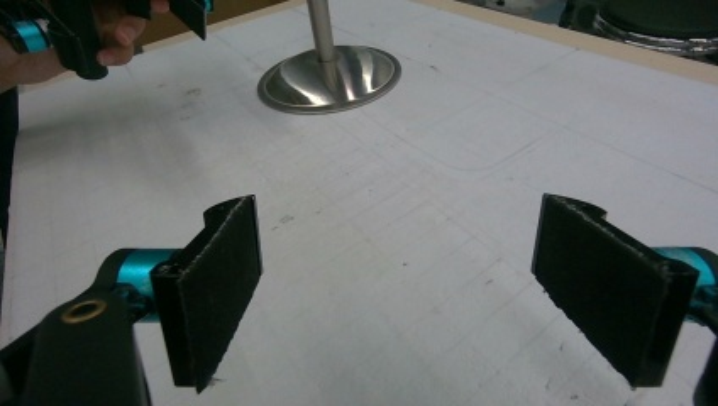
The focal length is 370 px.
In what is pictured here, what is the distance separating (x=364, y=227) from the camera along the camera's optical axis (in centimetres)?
22.7

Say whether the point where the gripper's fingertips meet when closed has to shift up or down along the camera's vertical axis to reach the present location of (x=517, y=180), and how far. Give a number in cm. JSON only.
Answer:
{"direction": "up", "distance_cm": 2.1}

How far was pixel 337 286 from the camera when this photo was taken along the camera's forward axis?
0.650 feet

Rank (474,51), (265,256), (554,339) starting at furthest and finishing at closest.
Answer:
1. (474,51)
2. (265,256)
3. (554,339)

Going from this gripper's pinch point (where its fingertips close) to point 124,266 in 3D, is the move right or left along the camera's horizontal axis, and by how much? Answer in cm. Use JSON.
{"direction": "left", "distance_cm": 5.6}

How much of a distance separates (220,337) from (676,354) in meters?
0.186

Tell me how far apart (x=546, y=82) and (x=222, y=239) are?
1.113 ft

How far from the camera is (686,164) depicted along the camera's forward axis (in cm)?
23.6

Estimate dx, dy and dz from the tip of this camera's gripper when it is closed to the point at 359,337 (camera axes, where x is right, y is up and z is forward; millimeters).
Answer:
(-8, -58, 64)

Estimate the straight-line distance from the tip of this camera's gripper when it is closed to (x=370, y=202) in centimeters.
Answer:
13.0

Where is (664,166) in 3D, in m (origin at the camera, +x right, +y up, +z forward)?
(0.198, 0.023, 0.236)

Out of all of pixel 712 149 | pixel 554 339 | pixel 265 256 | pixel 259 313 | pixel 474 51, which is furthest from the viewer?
pixel 474 51

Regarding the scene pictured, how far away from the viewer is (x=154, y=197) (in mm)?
270

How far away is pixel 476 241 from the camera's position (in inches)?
8.25

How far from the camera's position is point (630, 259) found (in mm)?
68

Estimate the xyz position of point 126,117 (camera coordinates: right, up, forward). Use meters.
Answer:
(-0.235, 0.086, 0.369)

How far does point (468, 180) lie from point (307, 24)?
0.376m

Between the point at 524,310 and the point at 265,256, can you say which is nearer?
the point at 524,310

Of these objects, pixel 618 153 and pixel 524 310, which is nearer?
pixel 524 310

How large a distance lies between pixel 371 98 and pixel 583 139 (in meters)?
0.175

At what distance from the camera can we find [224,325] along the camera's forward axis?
77mm

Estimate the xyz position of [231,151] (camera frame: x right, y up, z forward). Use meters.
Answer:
(-0.105, 0.042, 0.304)

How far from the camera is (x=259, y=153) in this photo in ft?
0.976

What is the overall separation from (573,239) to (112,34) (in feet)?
1.126

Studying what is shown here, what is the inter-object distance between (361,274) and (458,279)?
5.1 cm

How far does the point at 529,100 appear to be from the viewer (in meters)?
0.311

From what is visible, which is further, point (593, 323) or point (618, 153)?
point (618, 153)
